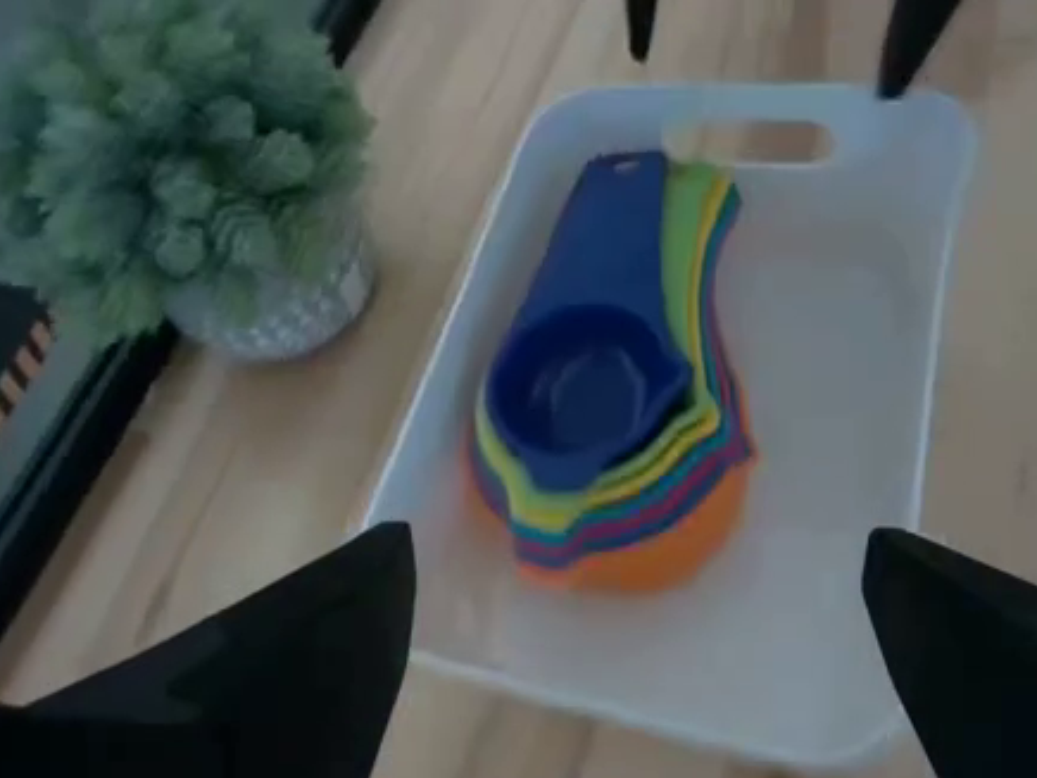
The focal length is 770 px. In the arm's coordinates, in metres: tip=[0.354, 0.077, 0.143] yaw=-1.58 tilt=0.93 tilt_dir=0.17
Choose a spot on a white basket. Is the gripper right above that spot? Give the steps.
White basket: pixel (733, 664)
Where the gripper would land: (740, 747)
Gap right in the picture ≈ 0.001 m
Gap up in the picture ≈ 0.024 m
Picture right, in the arm's axes = (cos(yaw), sin(yaw)) = (cos(-1.58), sin(-1.58)) = (-0.009, -1.000)
Picture up, in the arm's axes = (-sin(yaw), cos(yaw)) = (1.000, -0.009)
Move = gap right × picture right + gap up × picture up = 0.001 × (-0.009, -1.000) + 0.024 × (1.000, -0.009) = (0.024, -0.001) m
New position = tip + move = (0.354, 0.077) + (0.024, -0.001) = (0.378, 0.076) m
Length of the move = √(0.024² + (-0.001)²) = 0.024 m
Lined up (within 0.02 m)? 0.024 ≥ 0.02, so no
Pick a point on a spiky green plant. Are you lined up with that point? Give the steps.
Spiky green plant: pixel (167, 108)
Where the gripper would land: (740, 747)
Gap right in the picture ≈ -0.147 m
Gap up in the picture ≈ 0.173 m
Picture right, in the arm's axes = (cos(yaw), sin(yaw)) = (cos(-1.58), sin(-1.58)) = (-0.009, -1.000)
Picture up, in the arm's axes = (-sin(yaw), cos(yaw)) = (1.000, -0.009)
Move = gap right × picture right + gap up × picture up = -0.147 × (-0.009, -1.000) + 0.173 × (1.000, -0.009) = (0.174, 0.145) m
New position = tip + move = (0.354, 0.077) + (0.174, 0.145) = (0.528, 0.222) m
Length of the move = √(0.174² + 0.145²) = 0.226 m
Lined up (within 0.02 m)? 0.226 ≥ 0.02, so no
